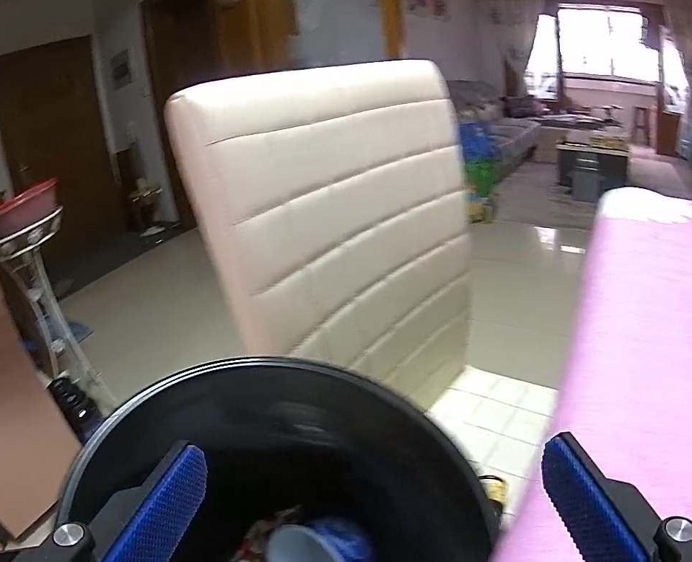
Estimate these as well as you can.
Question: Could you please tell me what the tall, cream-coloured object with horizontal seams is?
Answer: It is the padded back of a chair.

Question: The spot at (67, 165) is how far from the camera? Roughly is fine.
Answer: ~3242 millimeters.

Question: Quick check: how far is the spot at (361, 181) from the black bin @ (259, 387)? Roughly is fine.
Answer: ~286 millimeters.

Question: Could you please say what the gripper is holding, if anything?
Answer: The gripper doesn't appear to be holding anything, as there is nothing gripped between its two blue-padded fingers.

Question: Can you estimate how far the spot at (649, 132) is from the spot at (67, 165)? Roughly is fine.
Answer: ~6299 millimeters.

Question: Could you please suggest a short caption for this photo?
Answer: A gripper's view of a home interior

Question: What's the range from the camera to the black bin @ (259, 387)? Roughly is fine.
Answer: ~247 millimeters.

